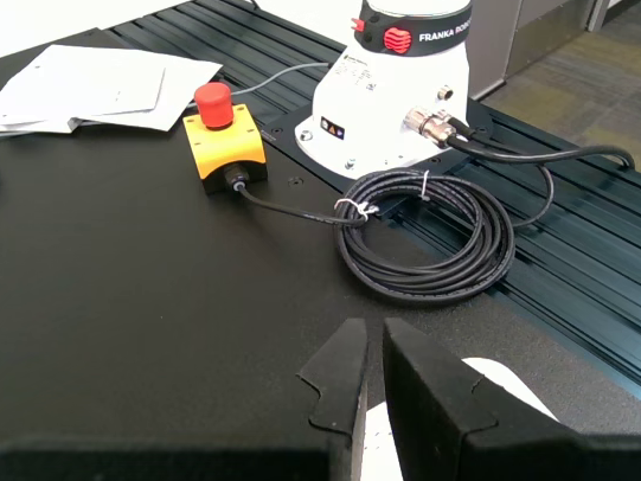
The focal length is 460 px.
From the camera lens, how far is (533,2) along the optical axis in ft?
5.959

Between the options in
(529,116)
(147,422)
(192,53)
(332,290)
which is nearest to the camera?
(147,422)

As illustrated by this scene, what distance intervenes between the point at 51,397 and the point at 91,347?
0.046 meters

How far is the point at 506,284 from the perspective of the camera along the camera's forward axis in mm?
398

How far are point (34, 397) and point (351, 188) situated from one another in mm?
317

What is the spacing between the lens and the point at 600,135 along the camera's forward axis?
5.578 ft

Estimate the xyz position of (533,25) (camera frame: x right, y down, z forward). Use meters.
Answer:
(0.891, -0.899, 1.930)

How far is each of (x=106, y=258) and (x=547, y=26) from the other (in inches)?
86.13

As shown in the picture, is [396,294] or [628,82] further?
[628,82]

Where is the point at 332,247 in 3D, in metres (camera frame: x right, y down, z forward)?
(0.011, 0.006, 0.439)

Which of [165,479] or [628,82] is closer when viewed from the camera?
[165,479]

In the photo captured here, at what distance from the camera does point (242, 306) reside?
397 mm

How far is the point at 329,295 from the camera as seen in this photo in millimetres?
400

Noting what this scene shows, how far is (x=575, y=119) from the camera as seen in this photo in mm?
1785

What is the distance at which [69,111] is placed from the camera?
611 millimetres

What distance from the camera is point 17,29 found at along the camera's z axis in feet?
2.685

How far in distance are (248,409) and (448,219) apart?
0.263 m

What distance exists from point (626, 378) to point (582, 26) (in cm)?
246.7

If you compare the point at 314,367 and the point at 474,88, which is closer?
the point at 314,367

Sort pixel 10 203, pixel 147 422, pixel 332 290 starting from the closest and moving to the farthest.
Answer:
pixel 147 422 → pixel 332 290 → pixel 10 203

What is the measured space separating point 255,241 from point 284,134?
0.178 meters

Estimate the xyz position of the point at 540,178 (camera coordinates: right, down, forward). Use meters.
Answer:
(0.235, -0.066, 0.488)

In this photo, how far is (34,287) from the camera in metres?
0.427
